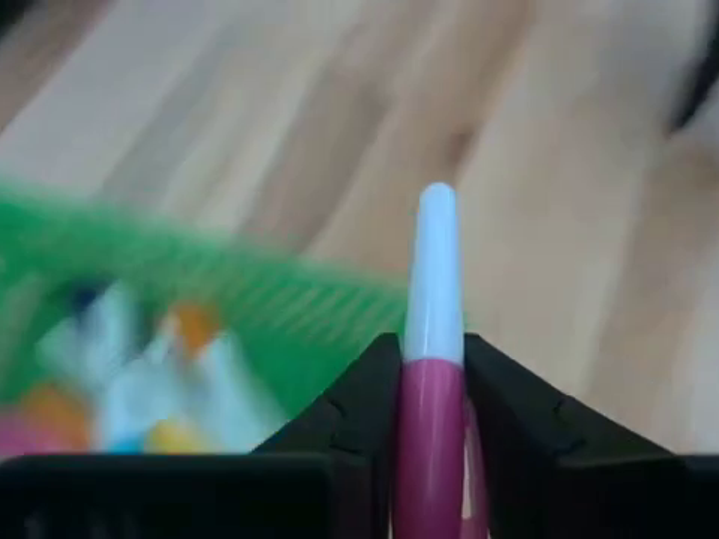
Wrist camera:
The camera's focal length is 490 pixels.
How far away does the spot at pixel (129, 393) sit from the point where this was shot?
0.172 m
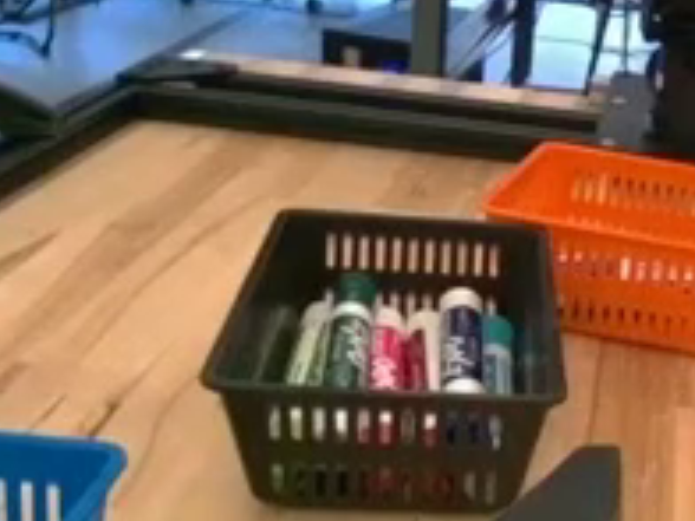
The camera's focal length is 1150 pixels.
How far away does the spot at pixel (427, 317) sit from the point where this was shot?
0.480 m
